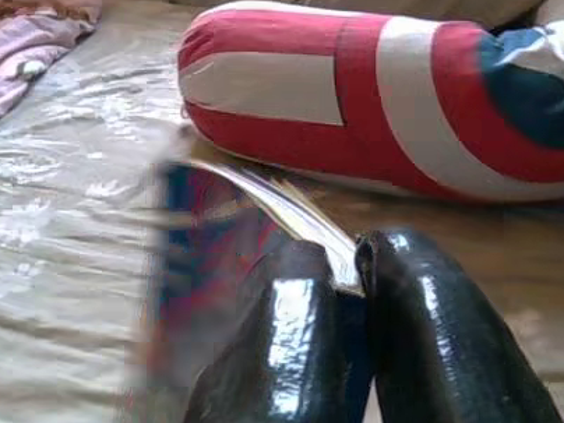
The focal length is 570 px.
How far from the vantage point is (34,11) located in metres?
1.082

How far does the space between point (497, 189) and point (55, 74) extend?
2.542ft

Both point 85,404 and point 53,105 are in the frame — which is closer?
point 85,404

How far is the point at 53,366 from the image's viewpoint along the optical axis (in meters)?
0.469

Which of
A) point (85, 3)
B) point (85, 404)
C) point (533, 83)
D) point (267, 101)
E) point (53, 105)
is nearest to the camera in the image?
point (85, 404)

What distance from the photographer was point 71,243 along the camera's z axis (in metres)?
0.612

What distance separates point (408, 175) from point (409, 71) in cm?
11.3

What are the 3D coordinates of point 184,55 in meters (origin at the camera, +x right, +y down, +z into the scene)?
(-0.125, -0.200, 0.728)

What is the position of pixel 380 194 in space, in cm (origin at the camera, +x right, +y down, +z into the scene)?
(12.1, -2.0, 68.3)

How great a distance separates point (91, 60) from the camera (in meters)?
1.065

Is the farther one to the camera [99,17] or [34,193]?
[99,17]

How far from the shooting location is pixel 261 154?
2.277ft

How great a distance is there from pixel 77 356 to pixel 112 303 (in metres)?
0.068

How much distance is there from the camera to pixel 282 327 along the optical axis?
6.5 centimetres

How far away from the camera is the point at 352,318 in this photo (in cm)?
8.7

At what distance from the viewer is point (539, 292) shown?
21.24 inches

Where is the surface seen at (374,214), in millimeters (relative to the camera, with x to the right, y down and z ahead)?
(109, 4, 655)

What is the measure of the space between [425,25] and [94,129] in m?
0.496

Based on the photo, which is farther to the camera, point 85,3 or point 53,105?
point 85,3

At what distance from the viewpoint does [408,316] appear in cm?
7.0

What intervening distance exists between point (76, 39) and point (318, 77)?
0.698m

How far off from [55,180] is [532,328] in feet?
1.907

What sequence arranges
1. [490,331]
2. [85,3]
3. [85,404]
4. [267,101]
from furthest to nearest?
1. [85,3]
2. [267,101]
3. [85,404]
4. [490,331]
